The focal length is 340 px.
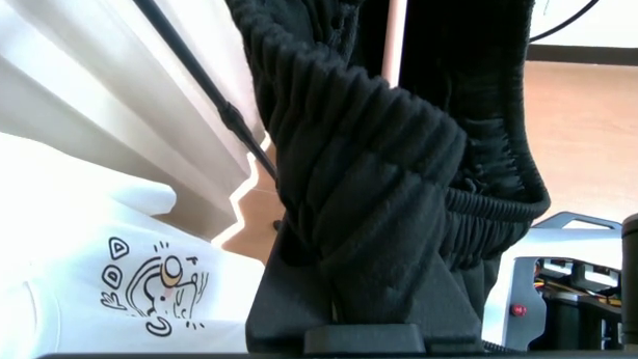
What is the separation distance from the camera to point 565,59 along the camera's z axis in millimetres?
1352

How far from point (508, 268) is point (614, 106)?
2.863 feet

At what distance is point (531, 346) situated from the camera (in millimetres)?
821

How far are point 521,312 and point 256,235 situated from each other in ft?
3.074

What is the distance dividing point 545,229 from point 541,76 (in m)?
0.794

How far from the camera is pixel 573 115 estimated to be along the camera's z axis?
128.8cm

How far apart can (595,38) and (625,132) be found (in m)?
0.369

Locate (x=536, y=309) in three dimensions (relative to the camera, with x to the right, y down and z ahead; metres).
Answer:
(0.554, 0.332, 0.845)

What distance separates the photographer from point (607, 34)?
1.226 m

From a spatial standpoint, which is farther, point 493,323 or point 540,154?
point 540,154

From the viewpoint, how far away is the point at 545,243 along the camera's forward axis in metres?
0.909

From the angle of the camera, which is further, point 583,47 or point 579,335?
point 583,47

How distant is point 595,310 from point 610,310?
0.027 m

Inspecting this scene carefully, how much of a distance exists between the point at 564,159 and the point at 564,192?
13.4cm

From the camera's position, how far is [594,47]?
1275 millimetres

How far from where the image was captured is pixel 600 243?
871 millimetres

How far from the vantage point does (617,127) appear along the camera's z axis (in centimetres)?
122.5

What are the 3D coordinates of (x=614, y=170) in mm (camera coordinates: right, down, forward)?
(1041, -32, 1169)

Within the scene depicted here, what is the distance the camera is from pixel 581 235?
89.3 cm

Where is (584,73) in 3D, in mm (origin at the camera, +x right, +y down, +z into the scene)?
(1070, -431, 1338)
